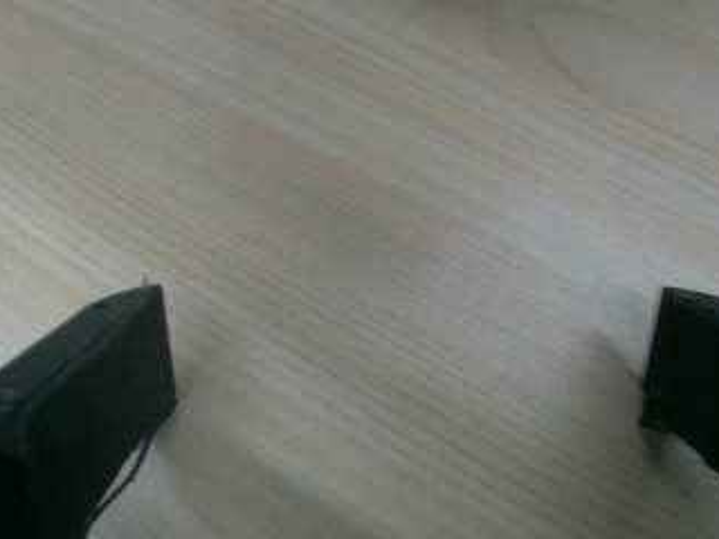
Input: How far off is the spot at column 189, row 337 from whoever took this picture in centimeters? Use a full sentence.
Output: The spot at column 189, row 337 has a depth from the camera of 10.1 cm.
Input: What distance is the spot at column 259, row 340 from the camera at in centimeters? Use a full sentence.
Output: From where the picture was taken, the spot at column 259, row 340 is about 10.1 cm away.
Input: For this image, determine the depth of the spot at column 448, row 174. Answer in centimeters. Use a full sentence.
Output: The distance from the camera to the spot at column 448, row 174 is 11.6 cm.
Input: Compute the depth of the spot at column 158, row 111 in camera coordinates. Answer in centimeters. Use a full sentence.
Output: Along the camera's viewing axis, the spot at column 158, row 111 is 12.4 cm out.
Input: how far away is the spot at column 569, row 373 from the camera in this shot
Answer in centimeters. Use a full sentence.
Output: The image puts the spot at column 569, row 373 at a depth of 9.8 cm.
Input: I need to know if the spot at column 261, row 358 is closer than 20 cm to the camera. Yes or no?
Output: Yes
